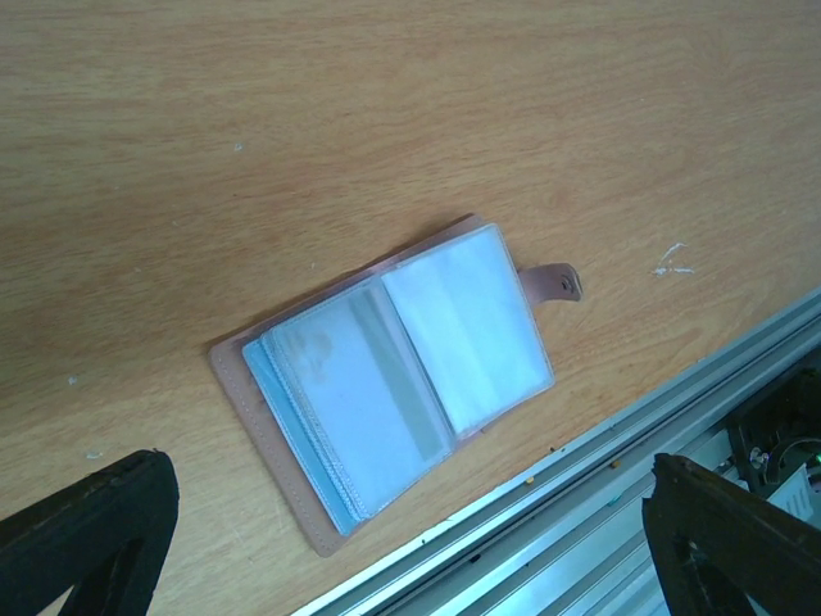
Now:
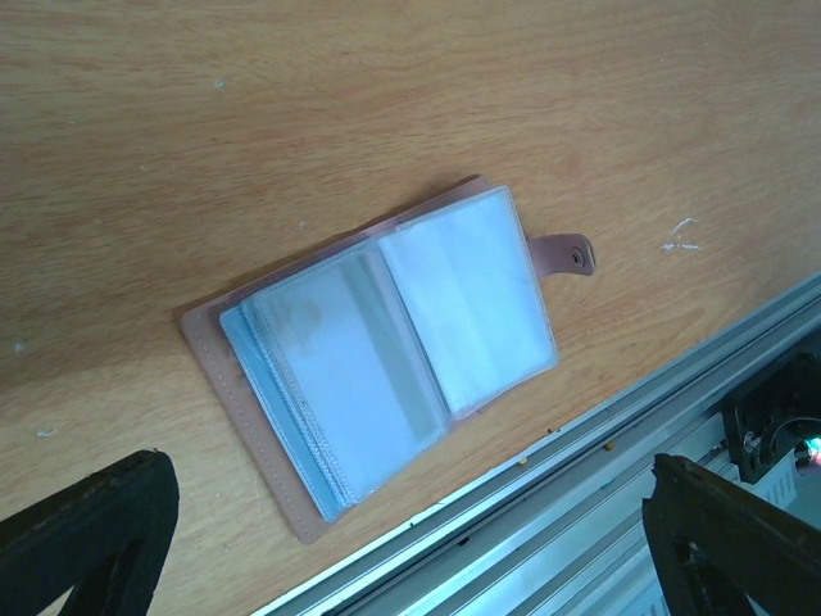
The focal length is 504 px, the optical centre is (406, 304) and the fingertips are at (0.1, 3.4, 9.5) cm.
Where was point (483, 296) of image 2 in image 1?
[480, 324]
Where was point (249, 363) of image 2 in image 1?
[269, 390]
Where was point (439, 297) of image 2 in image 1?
[439, 326]
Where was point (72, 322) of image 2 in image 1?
[116, 358]
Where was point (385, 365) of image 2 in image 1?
[391, 389]
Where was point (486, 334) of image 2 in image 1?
[485, 358]
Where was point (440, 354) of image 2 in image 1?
[443, 379]
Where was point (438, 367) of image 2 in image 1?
[441, 391]
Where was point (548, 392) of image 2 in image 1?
[549, 412]
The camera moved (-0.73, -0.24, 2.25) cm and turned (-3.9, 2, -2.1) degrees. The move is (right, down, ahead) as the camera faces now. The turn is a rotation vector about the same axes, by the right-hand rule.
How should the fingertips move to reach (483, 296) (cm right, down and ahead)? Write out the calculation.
Same point in image 1: (480, 324)
Lens distortion: small
Corrected for the turn = (480, 324) rotated by (3.9, -2, 2.1) degrees = (462, 292)
Shift in x = 462 − 483 = -21 px
Pixels from centre = 462 − 406 = 56 px
Depth = (focal length × move right − pixels from centre × move ahead) / shift = (504 × (-0.73) − 56 × 2.25) / (-21) = (-367.92 − 126) / (-21) = -493.92 / (-21) = 23.5 cm
Right of the camera = (x − centre x) × depth / focal length = (483 − 406) × 23.5 / 504 = 3.6 cm
Down from the camera = (y − centre y) × depth / focal length = (296 − 304) × 23.5 / 504 = -0.4 cm
From the fingertips = (right, down, depth) − fingertips = (3.6, -0.4, 23.5) − (0.1, 3.4, 9.5) = (3.5, -3.8, 14.0) cm
Between the fingers? no
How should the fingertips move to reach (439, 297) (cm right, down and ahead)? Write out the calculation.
Same point in image 1: (439, 326)
Lens distortion: small
Corrected for the turn = (439, 326) rotated by (3.9, -2, 2.1) degrees = (421, 293)
Shift in x = 421 − 439 = -18 px
Pixels from centre = 421 − 406 = 15 px
Depth = (focal length × move right − pixels from centre × move ahead) / shift = (504 × (-0.73) − 15 × 2.25) / (-18) = (-367.92 − 33.75) / (-18) = -401.67 / (-18) = 22.3 cm
Right of the camera = (x − centre x) × depth / focal length = (439 − 406) × 22.3 / 504 = 1.5 cm
Down from the camera = (y − centre y) × depth / focal length = (297 − 304) × 22.3 / 504 = -0.3 cm
From the fingertips = (right, down, depth) − fingertips = (1.5, -0.3, 22.3) − (0.1, 3.4, 9.5) = (1.4, -3.7, 12.8) cm
Between the fingers? no
